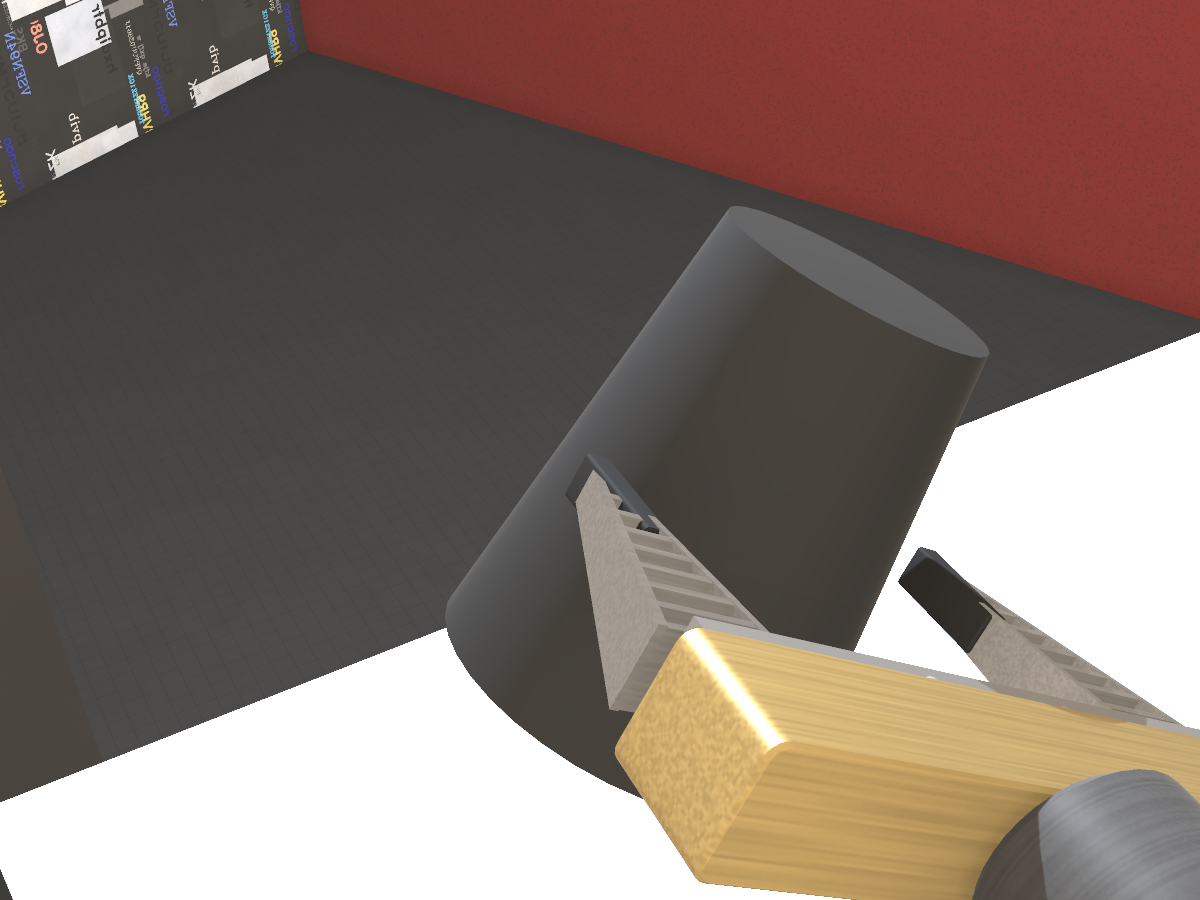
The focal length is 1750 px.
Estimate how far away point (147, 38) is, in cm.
302.1
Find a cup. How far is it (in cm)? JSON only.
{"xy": [740, 457], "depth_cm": 32.7}
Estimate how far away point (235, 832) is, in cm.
67.3
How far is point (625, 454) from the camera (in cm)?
33.8
